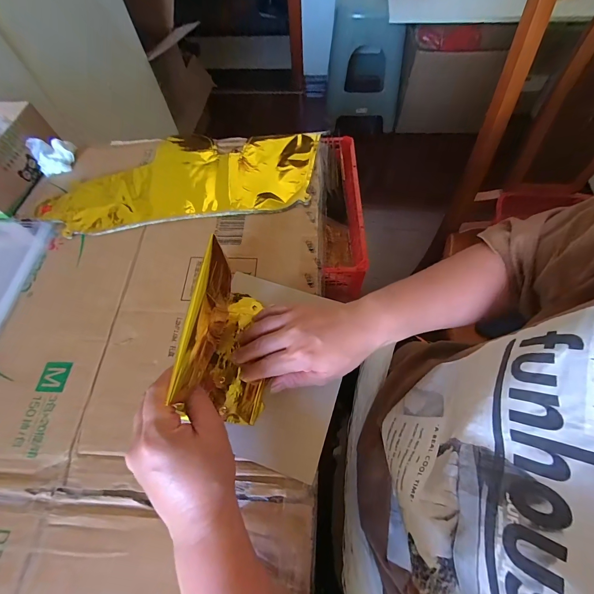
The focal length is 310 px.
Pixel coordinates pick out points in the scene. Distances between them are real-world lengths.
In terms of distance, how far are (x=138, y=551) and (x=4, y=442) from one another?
187 mm

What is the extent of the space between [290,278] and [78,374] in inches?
10.51

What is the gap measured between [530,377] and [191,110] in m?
1.835

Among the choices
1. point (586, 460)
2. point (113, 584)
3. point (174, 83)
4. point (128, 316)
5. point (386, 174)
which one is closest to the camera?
point (586, 460)

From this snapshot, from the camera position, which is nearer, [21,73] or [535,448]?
[535,448]

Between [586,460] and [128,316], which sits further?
[128,316]

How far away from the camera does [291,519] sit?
0.927 ft

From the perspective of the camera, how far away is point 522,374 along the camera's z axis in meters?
0.209

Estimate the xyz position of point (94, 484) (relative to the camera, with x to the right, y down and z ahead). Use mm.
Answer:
(-195, 181, 299)

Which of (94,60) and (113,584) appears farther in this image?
(94,60)

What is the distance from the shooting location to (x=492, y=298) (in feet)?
1.019

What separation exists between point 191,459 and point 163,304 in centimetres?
21.9

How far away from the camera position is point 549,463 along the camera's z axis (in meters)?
0.181

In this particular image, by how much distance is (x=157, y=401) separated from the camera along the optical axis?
22.9 centimetres

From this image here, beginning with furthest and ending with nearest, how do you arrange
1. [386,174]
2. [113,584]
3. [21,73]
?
[386,174]
[21,73]
[113,584]

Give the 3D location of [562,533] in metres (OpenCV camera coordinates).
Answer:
(0.136, 0.121, 0.159)

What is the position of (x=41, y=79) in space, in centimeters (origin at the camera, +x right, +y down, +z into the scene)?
(-96.9, -82.6, 117.5)

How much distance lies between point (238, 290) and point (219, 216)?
0.426 feet

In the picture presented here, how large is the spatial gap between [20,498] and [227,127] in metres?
1.881

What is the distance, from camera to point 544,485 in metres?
0.178

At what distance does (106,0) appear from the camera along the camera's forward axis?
948mm

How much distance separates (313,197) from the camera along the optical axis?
18.05 inches

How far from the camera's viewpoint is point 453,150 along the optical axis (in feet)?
5.420
